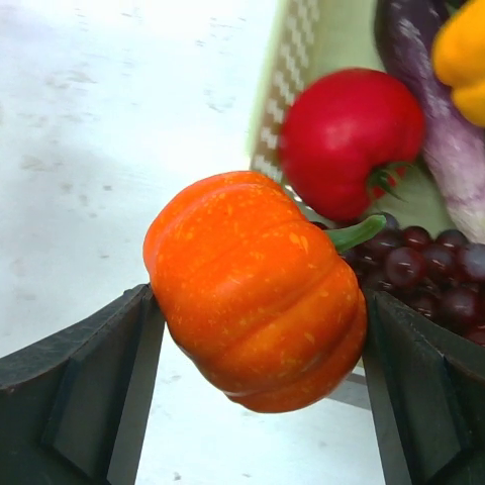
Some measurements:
[request] I'm curious how wide the red tomato at column 354, row 118 is. Answer in cm.
[reply] 7.5
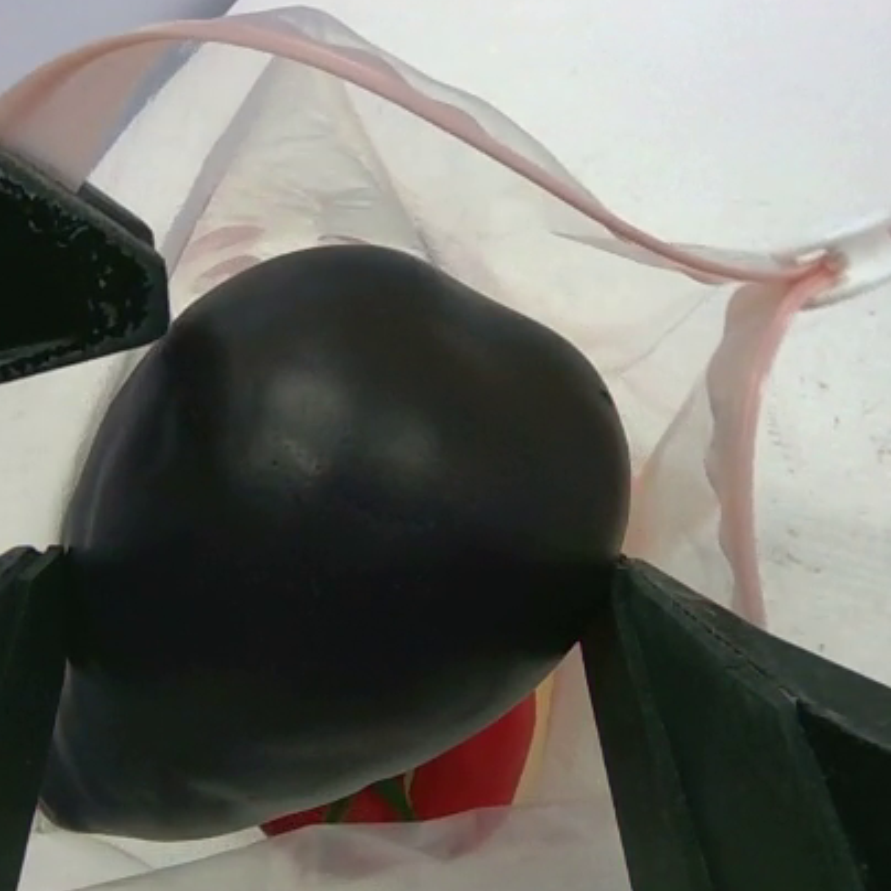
[request] I'm curious how wide the eggplant at column 349, row 501 is. Answer in cm.
[reply] 7.7
